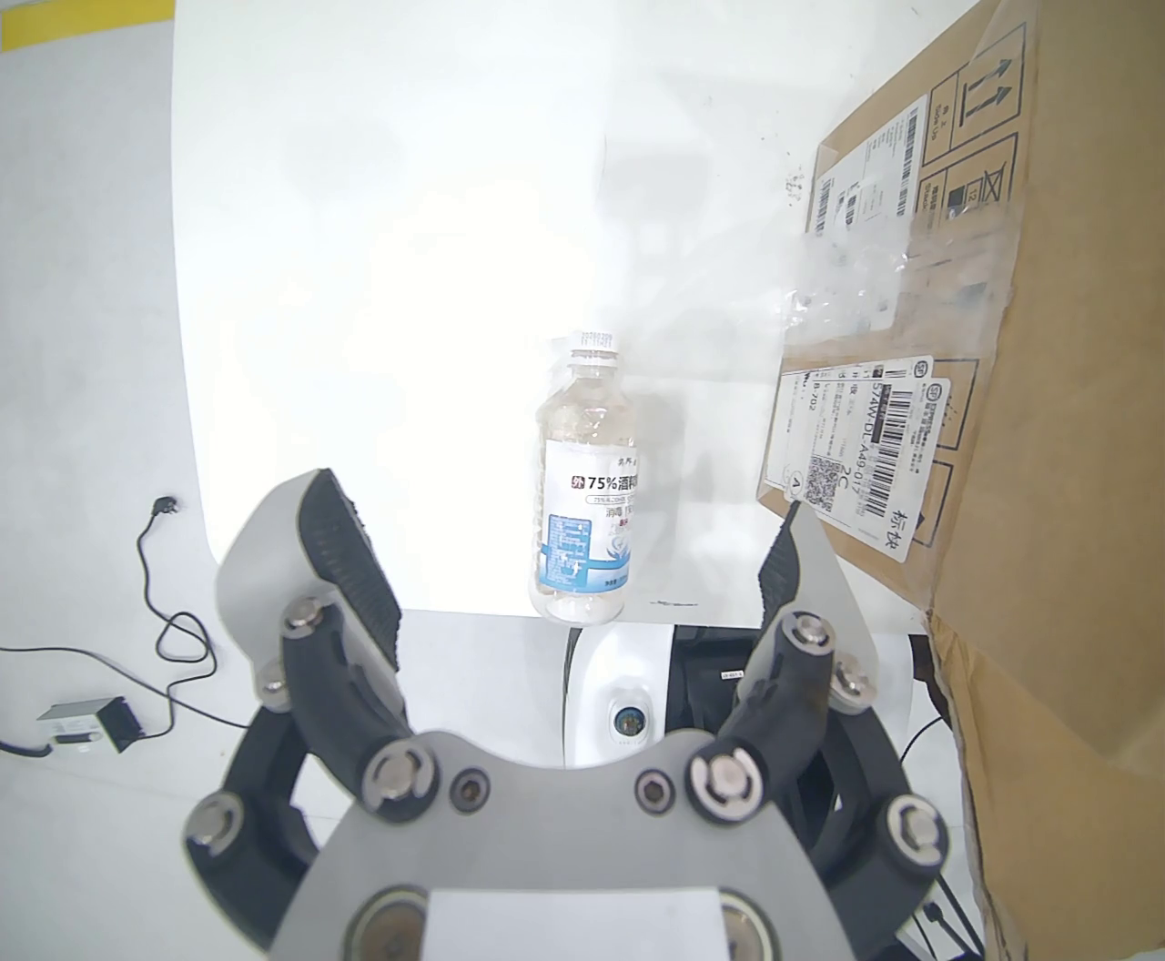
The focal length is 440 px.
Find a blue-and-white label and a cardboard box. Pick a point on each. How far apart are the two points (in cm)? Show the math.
Blue-and-white label: pixel (588, 485), depth: about 25.0 cm
Cardboard box: pixel (1029, 325), depth: about 12.2 cm
Offset in the image plane: about 13.8 cm
Depth offset = 25.0 - 12.2 = 12.8 cm
Total distance = sqrt(offset in the image plane^2 + depth offset^2) = sqrt(13.8^2 + 12.8^2) = 18.8 cm
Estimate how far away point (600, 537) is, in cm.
25.7
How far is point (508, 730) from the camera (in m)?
1.09
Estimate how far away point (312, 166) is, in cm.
26.1
